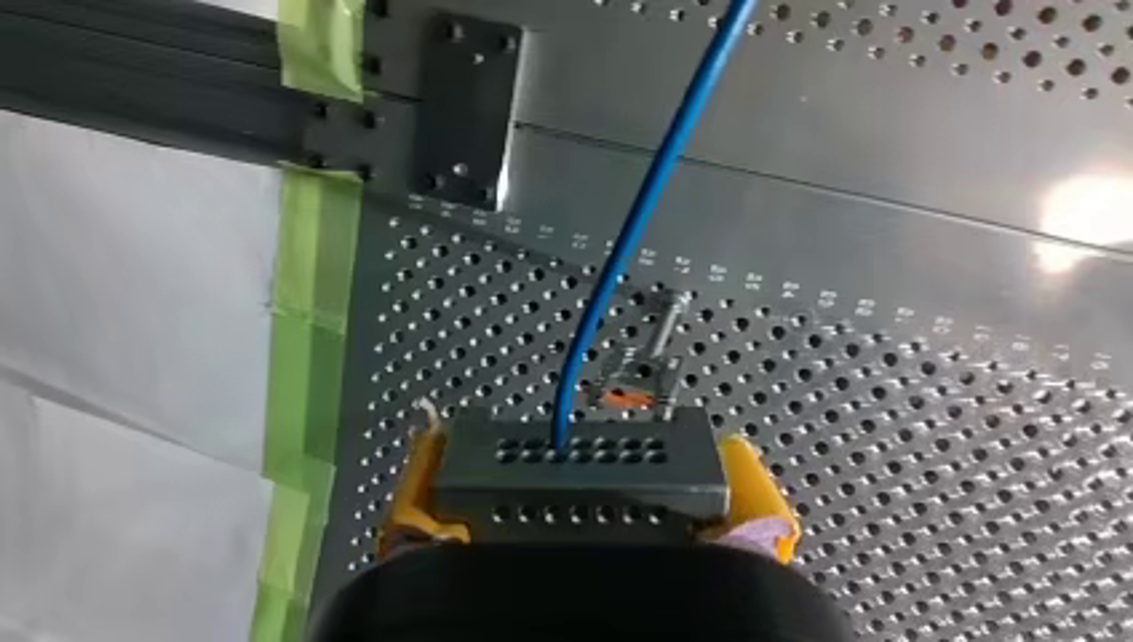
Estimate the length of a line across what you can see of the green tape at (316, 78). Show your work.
Physical size ~ 4.7 cm
Edges: (281, 50), (362, 50)
Size in pixels = 362 - 281 = 81 px
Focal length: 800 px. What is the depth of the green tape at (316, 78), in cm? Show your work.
Distance from the camera = focal length * physical size / size in pixels = 800 * 4.7 / 81 = 46.4 cm
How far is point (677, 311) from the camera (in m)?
0.448
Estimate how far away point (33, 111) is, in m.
0.517
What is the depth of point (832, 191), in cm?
42.2
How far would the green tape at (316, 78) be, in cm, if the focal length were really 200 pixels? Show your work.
Distance from the camera = focal length * physical size / size in pixels = 200 * 4.7 / 81 = 11.6 cm
